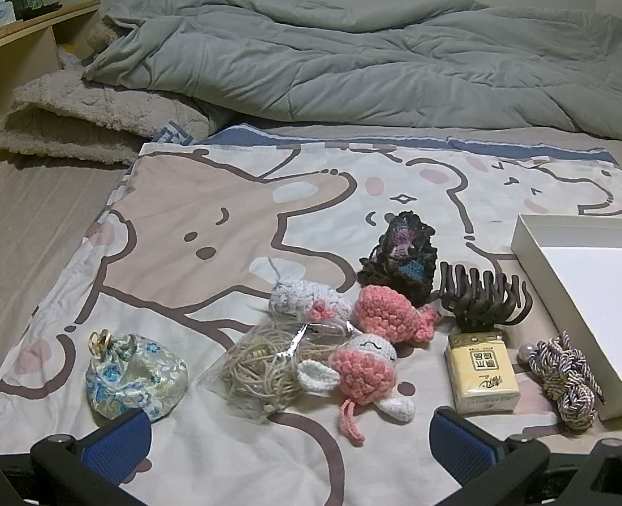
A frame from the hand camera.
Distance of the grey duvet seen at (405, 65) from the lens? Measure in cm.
That's 89.1 centimetres.

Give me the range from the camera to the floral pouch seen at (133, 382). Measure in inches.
The depth is 12.6 inches.

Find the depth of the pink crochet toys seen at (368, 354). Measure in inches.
I'd say 12.8 inches.

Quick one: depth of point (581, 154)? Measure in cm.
Roughly 76.8 centimetres.

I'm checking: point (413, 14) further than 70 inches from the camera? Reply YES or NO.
NO

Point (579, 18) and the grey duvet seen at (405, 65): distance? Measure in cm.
Around 75.4 centimetres.

